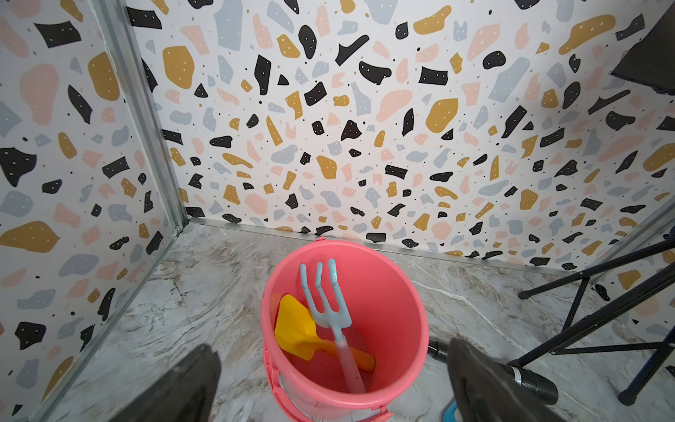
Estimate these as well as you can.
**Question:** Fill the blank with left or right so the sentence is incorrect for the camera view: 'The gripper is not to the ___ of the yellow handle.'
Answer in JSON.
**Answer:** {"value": "left"}

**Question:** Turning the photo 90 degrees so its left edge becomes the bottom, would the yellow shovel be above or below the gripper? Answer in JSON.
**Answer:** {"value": "below"}

